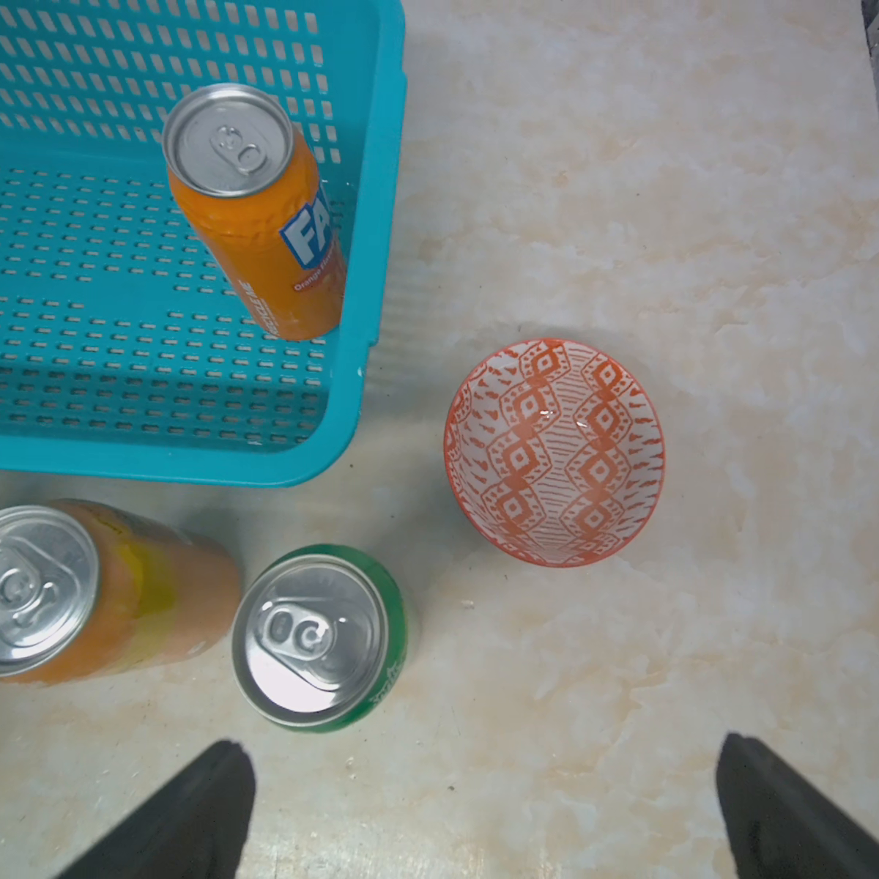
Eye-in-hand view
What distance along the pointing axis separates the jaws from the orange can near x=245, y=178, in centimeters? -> roughly 17.4 centimeters
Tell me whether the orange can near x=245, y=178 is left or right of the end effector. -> left
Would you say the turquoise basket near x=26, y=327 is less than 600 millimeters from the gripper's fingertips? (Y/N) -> Y
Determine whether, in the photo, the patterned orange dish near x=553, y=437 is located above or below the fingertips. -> above
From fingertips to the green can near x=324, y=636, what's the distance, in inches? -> roughly 3.8 inches
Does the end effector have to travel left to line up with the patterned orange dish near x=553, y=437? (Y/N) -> N
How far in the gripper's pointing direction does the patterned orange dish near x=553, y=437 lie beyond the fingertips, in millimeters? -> roughly 213 millimeters
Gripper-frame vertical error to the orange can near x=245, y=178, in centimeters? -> 9.7 centimeters up
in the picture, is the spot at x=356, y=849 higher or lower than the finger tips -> lower
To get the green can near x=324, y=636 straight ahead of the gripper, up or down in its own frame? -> down
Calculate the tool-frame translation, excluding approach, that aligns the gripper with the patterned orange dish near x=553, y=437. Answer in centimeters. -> 3.7 centimeters to the right / 3.1 centimeters down
